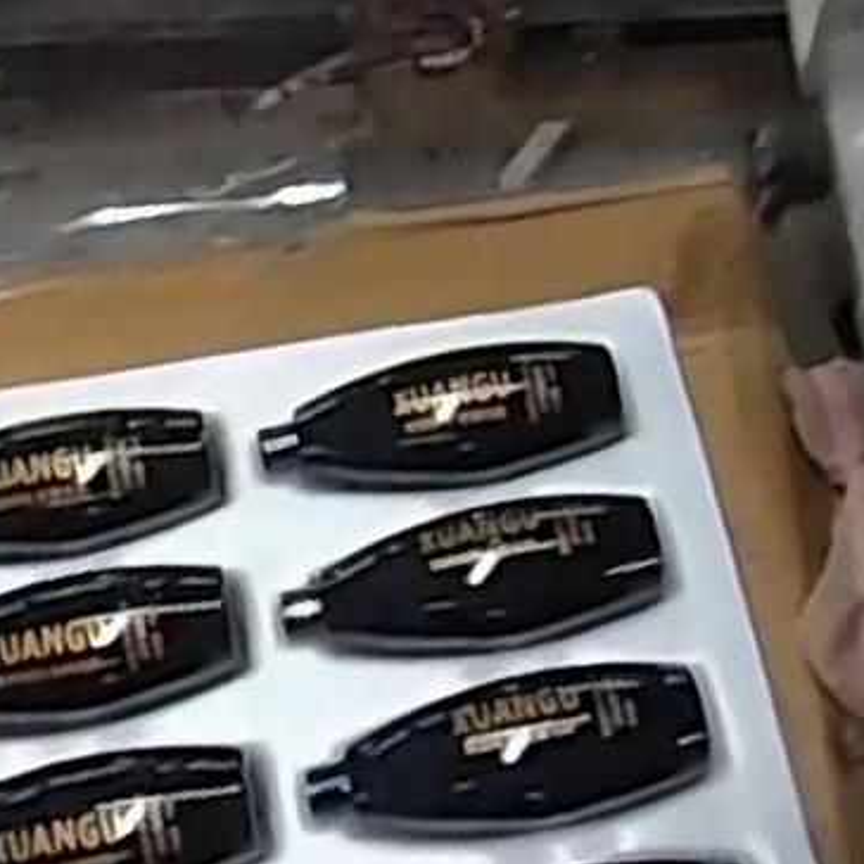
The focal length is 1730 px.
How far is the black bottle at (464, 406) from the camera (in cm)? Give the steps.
Opposite edges: (257, 448), (622, 394)
True span ≈ 10.3 cm
Apparent span = √((622 − 257)² + (448 − 394)²) = 369 px
Depth = focal length × true span ÷ apparent span = 1730 × 10.3 ÷ 369 = 48.3 cm
